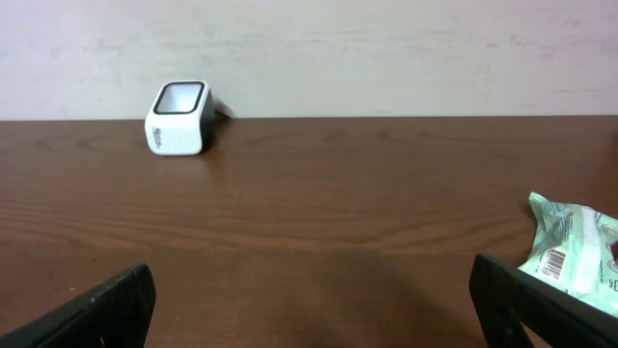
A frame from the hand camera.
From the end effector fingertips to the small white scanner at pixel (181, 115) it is 43 centimeters.
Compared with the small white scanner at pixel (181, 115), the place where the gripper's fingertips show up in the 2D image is lower.
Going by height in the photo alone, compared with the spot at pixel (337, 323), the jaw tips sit higher.
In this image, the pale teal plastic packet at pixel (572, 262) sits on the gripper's right.
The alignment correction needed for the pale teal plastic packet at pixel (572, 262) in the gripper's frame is 22 centimeters to the right and 10 centimeters down.
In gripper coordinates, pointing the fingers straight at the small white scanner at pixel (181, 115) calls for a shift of 19 centimeters to the left and 4 centimeters down.
